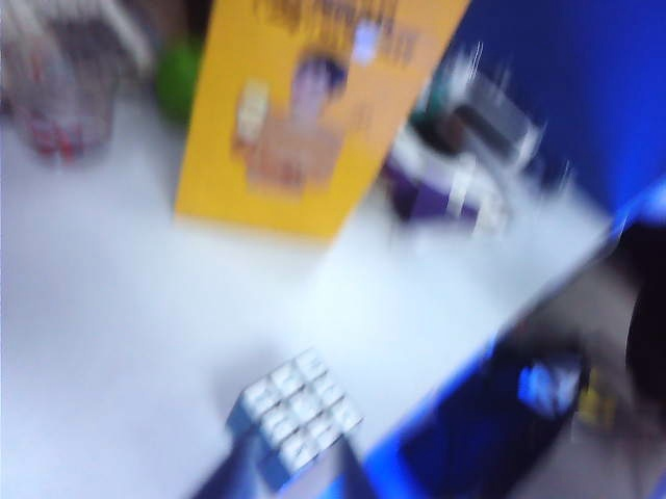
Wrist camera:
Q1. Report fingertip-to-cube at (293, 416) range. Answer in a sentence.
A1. Right now, the cube at (293, 416) is 20cm from the gripper tips.

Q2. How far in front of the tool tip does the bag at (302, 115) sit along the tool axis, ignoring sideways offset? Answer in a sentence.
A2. The axial distance from the jaws to the bag at (302, 115) is 29cm.

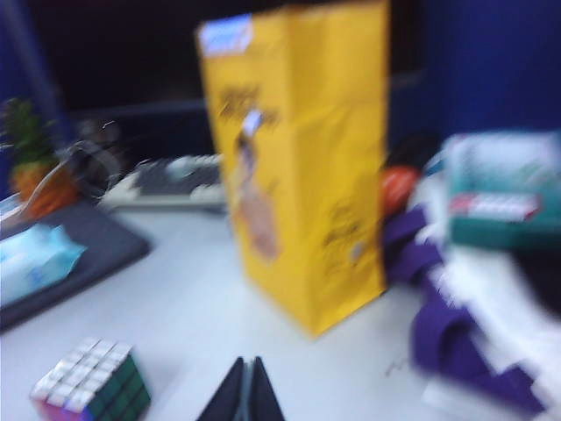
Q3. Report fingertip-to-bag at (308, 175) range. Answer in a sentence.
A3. Right now, the bag at (308, 175) is 24cm from the gripper tips.

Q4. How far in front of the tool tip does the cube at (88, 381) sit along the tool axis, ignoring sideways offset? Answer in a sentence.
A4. The axial distance from the jaws to the cube at (88, 381) is 13cm.

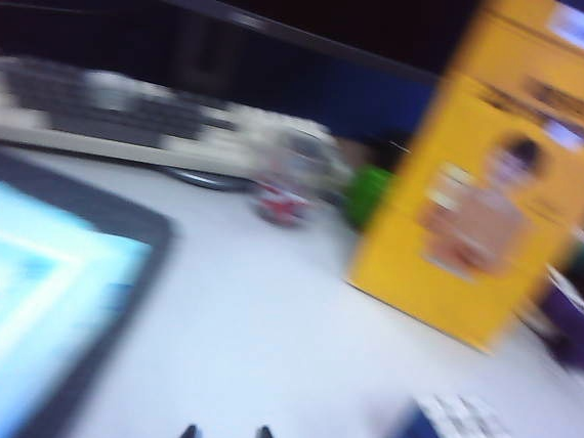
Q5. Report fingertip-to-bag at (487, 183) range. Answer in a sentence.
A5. Right now, the bag at (487, 183) is 37cm from the gripper tips.

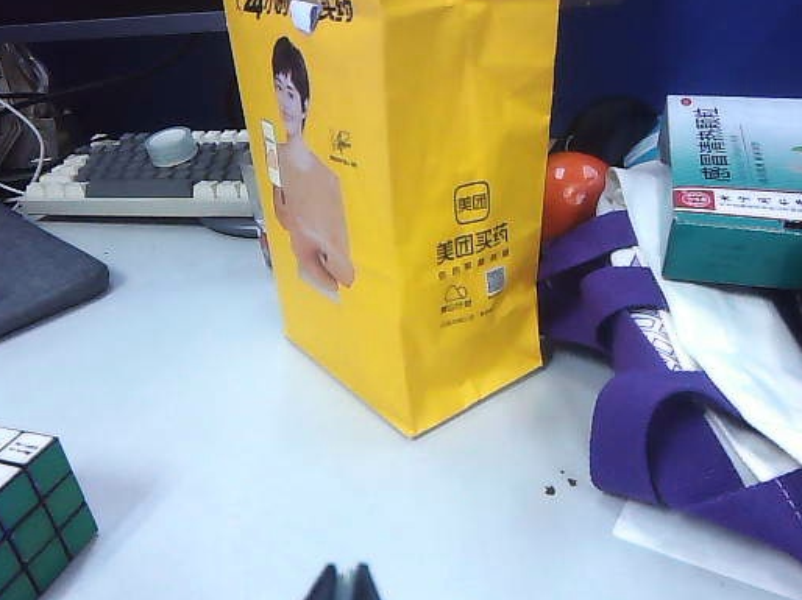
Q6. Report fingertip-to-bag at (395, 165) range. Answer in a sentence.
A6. Right now, the bag at (395, 165) is 23cm from the gripper tips.

